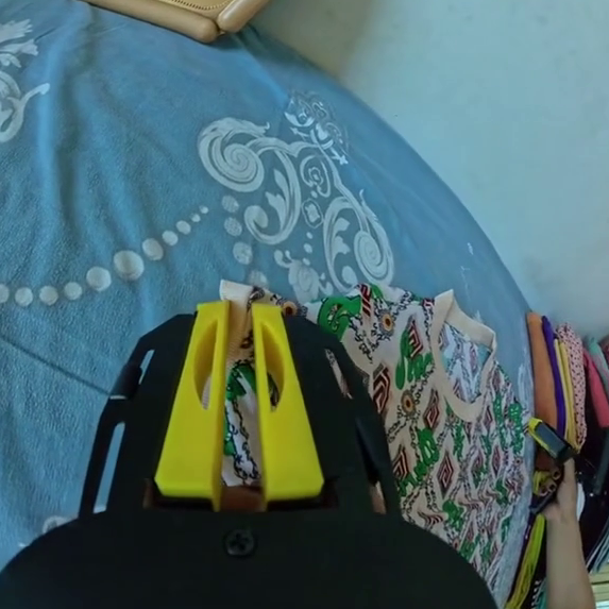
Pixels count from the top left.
distance from camera to the spot at [410, 190] in cm? Just the number.
=> 58.3
I need the actual distance from the spot at [208, 267] to the spot at [468, 149], not the on-screen one. (Unit: cm) Just the number.
=> 77.1
Which is nearer to us in this shot, the spot at [468, 149] or the spot at [52, 209]?
=> spot at [52, 209]
